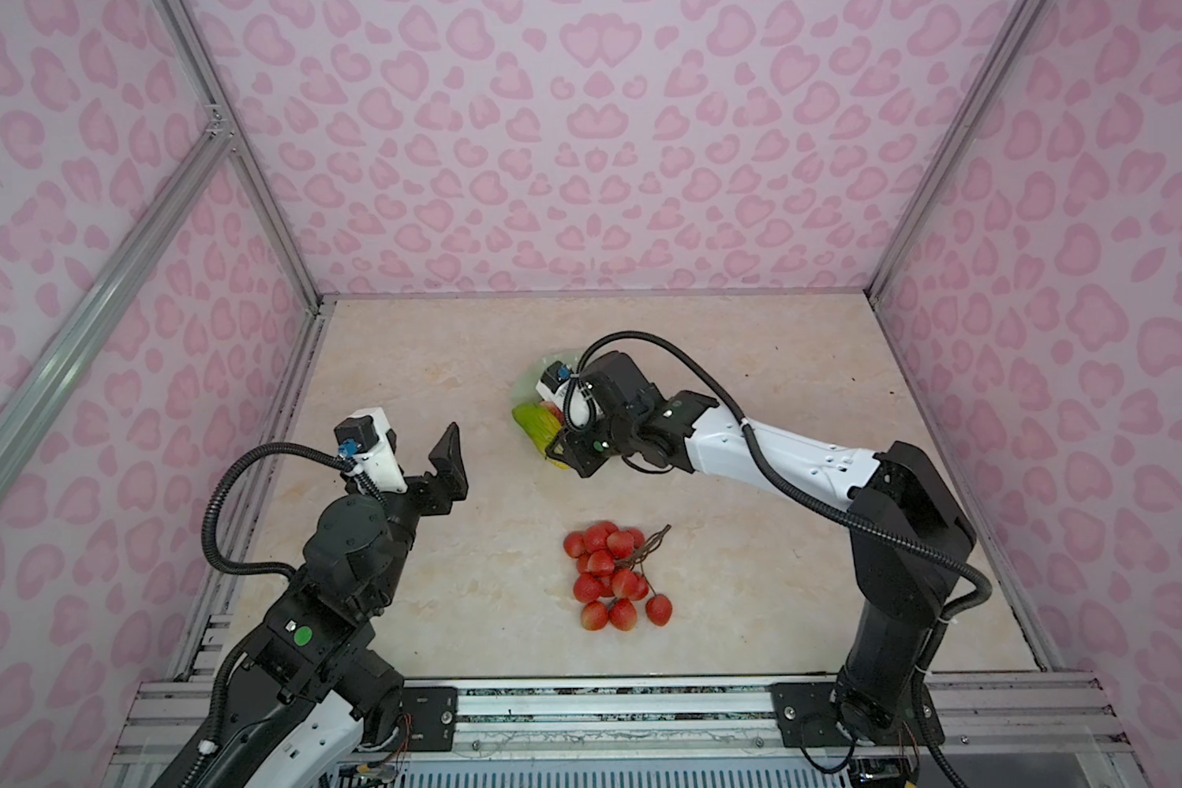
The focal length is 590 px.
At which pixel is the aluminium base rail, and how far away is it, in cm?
(700, 720), 76.0 cm
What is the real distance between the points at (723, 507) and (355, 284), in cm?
85.6
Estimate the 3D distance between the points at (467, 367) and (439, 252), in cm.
24.7
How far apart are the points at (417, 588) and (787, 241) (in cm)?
92.3
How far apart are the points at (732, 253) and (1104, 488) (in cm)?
67.3
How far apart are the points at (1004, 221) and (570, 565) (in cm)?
85.7
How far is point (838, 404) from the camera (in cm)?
106.7
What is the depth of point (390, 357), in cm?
114.1
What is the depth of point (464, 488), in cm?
65.4
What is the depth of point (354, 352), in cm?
115.7
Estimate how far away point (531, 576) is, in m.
0.871
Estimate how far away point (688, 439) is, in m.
0.612
